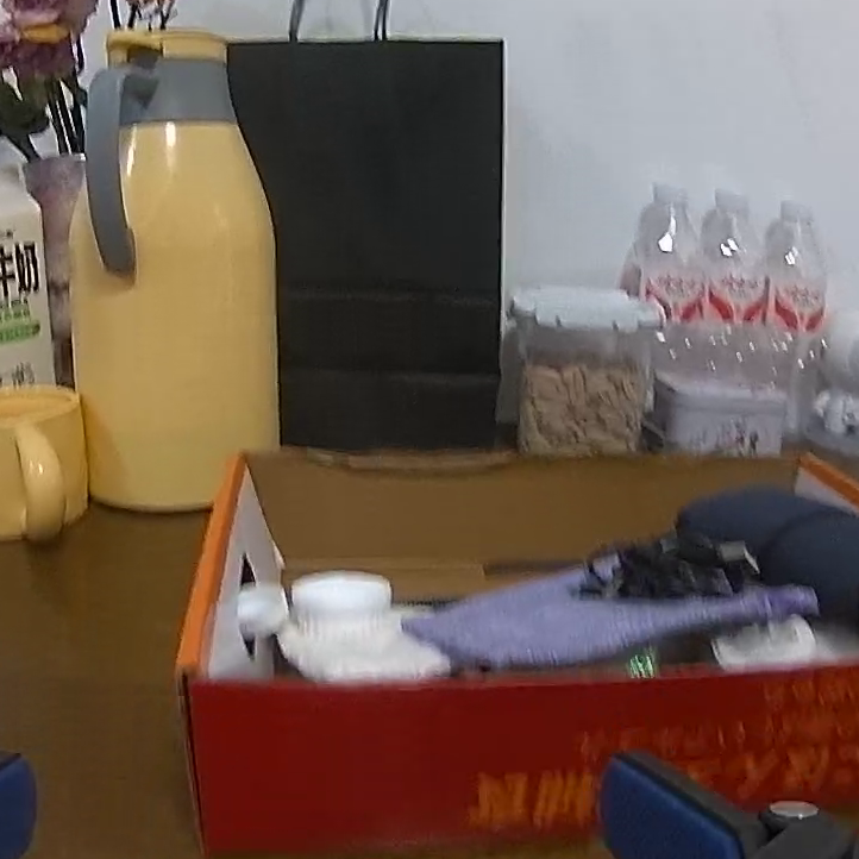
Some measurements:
The distance from the camera to the black paper bag at (375, 144) is 0.627 metres.
The yellow jug is approximately 0.131 metres in width.
Taking depth into account, the black paper bag at (375, 144) and the yellow mug at (12, 445) are 0.352 metres apart.
